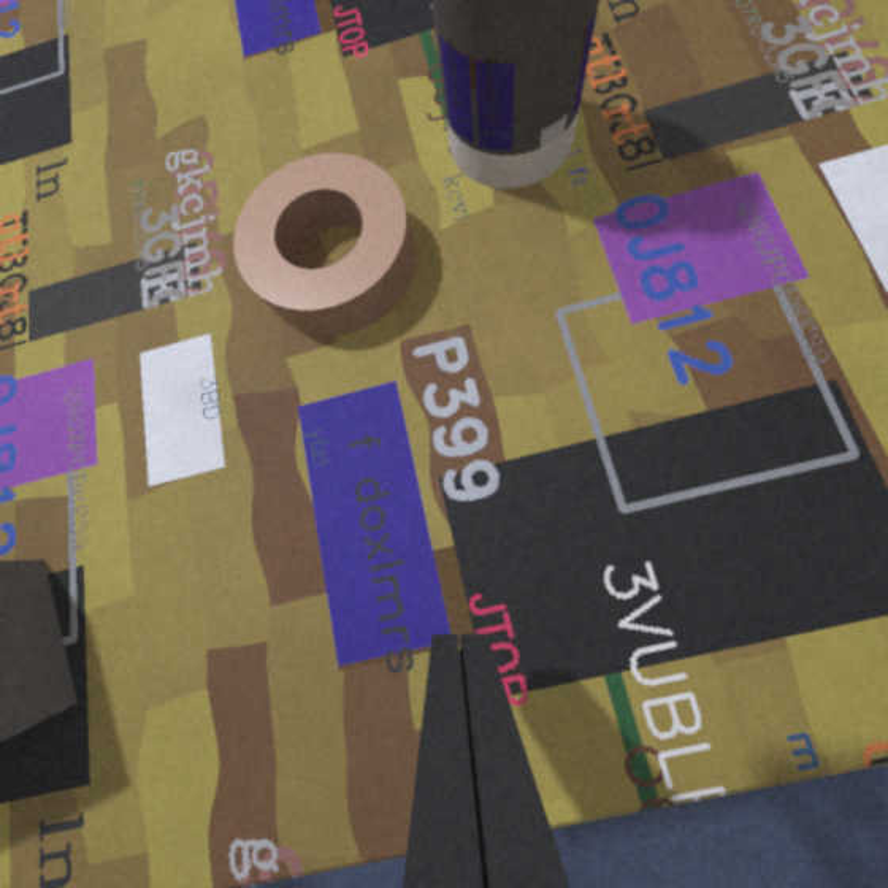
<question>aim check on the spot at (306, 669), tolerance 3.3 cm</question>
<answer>no</answer>
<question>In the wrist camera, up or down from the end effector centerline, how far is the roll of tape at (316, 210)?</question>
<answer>11.3 cm up</answer>
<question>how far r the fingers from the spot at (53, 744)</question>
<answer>~14.7 cm</answer>
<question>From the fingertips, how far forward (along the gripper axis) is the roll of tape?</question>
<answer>~10.2 cm</answer>
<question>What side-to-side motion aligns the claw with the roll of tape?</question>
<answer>4.7 cm left</answer>
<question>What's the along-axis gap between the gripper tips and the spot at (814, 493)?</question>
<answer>~3.7 cm</answer>
